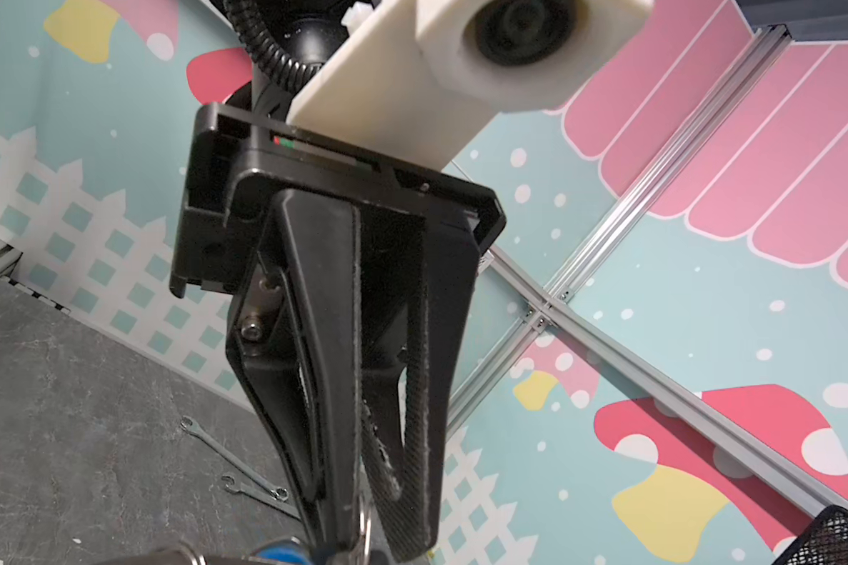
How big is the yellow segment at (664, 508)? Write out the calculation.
True size ≈ 9.6 cm
Endpoints: (643, 544), (687, 473)
Apparent size = √((687 - 643)² + (544 - 473)²) = 84 px
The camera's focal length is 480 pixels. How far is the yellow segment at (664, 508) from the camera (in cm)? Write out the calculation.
Depth = focal length · true size / apparent size = 480 · 9.6 / 84 = 54.9 cm
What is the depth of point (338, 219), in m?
0.126
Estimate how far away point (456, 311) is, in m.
0.135
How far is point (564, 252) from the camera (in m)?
0.849
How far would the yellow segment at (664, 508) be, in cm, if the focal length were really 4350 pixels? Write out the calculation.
Depth = focal length · true size / apparent size = 4350 · 9.6 / 84 = 497.1 cm
